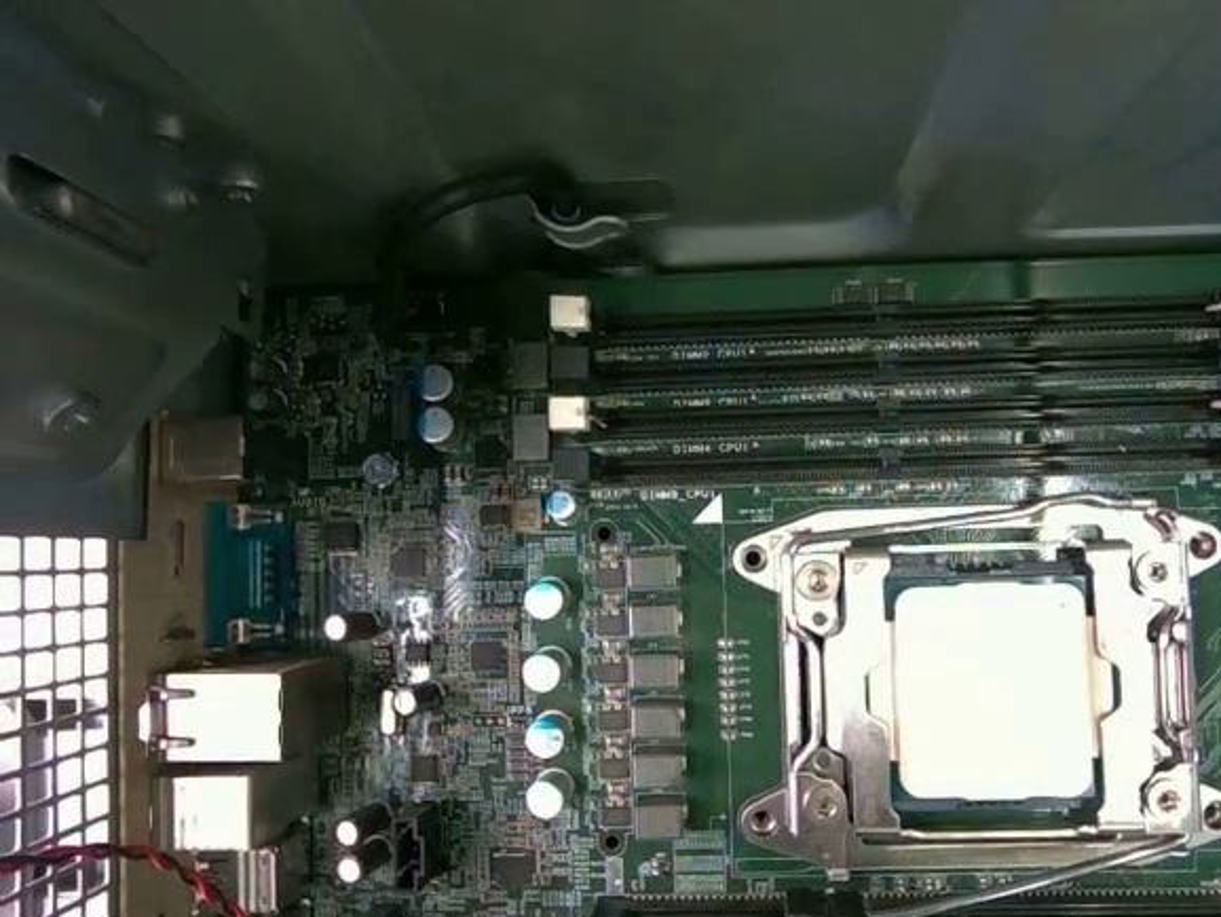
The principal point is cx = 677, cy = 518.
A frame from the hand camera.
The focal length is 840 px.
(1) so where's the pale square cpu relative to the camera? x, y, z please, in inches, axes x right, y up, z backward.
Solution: (2.5, -1.3, -6.6)
